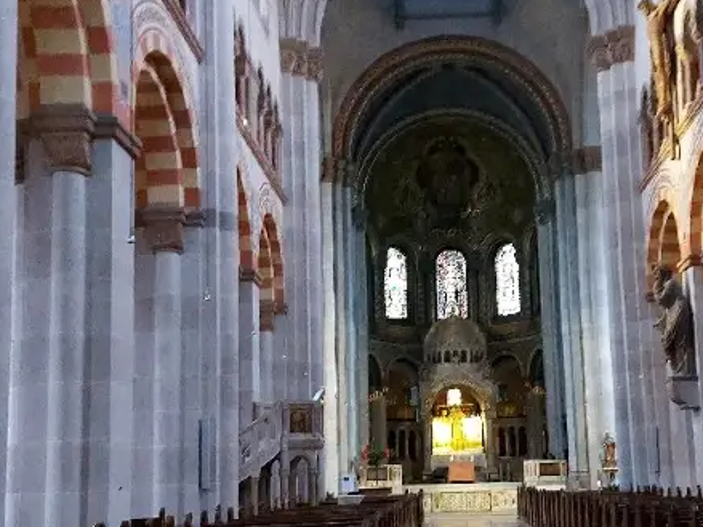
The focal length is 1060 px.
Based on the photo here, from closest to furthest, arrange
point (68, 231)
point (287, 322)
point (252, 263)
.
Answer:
1. point (68, 231)
2. point (252, 263)
3. point (287, 322)

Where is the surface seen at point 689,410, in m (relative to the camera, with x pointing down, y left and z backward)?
(3.00, -6.89, -21.08)

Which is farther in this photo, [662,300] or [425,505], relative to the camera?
[425,505]

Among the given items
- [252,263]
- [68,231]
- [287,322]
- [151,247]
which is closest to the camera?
[68,231]

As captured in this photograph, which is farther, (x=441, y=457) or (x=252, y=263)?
(x=441, y=457)

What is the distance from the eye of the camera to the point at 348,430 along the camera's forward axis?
34645 millimetres

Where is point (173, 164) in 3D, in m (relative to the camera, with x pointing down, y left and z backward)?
(-1.41, 2.54, -15.51)

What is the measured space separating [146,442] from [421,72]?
1011 inches

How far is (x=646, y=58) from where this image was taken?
2355cm

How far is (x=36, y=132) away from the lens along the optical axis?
1177 cm

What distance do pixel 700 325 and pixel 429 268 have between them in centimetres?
2521

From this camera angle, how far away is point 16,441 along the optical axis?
11176 millimetres

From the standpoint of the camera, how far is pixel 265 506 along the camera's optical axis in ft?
62.4

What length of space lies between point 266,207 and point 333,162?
12.3 m

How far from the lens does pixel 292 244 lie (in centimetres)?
2551

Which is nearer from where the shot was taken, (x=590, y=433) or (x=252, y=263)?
(x=252, y=263)

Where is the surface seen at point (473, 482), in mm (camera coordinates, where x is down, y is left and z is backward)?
(7531, -4175, -35816)

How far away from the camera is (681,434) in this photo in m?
21.4

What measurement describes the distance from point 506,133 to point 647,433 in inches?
797

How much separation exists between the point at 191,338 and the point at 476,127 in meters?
29.8

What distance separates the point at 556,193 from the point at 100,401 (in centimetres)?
2643

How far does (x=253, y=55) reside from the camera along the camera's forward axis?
21625 millimetres

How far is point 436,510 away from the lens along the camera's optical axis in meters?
31.5
